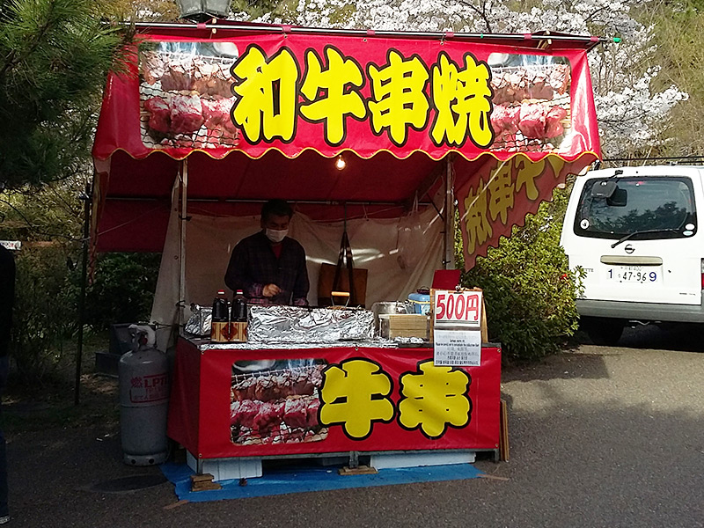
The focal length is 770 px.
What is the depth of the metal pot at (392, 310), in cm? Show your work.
Endpoints: (374, 325), (406, 304)
Actual size: about 28.3 cm
Apparent size = sqrt((406 - 374)^2 + (325 - 304)^2) = 38 px
Distance = focal length * actual size / apparent size = 770 * 28.3 / 38 = 573.4 cm
